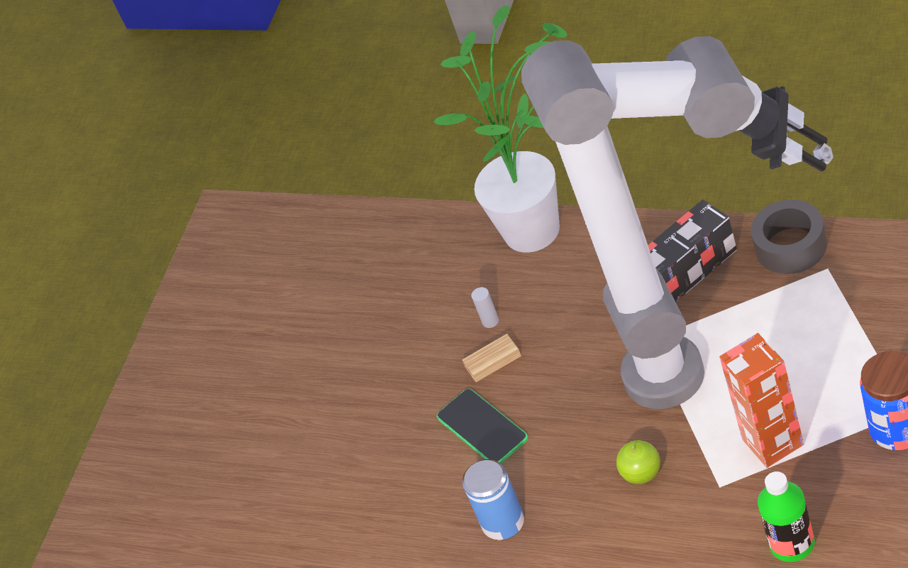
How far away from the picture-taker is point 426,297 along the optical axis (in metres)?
3.597

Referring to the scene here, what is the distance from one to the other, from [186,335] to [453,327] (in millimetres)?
472

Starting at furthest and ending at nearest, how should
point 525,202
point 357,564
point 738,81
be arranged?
point 525,202, point 357,564, point 738,81

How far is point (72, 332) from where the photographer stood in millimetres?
4722

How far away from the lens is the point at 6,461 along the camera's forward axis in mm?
4532

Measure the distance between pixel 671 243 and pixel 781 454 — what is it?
408 millimetres

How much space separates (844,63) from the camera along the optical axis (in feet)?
15.219

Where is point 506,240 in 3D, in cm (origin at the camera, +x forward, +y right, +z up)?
(359.9, 8.6, 7.2)

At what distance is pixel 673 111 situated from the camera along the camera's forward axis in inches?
115.35

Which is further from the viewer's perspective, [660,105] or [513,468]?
[513,468]

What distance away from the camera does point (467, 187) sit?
4.694 meters

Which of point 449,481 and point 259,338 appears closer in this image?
point 449,481

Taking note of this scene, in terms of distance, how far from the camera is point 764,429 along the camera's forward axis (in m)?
3.143

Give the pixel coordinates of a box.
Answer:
(692,248)

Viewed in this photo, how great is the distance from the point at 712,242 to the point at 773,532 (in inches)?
22.31

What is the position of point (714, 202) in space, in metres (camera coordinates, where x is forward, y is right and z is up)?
(4.481, 0.534, 0.166)

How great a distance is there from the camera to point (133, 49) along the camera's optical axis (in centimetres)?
528.7

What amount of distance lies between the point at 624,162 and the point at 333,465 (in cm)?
142.6
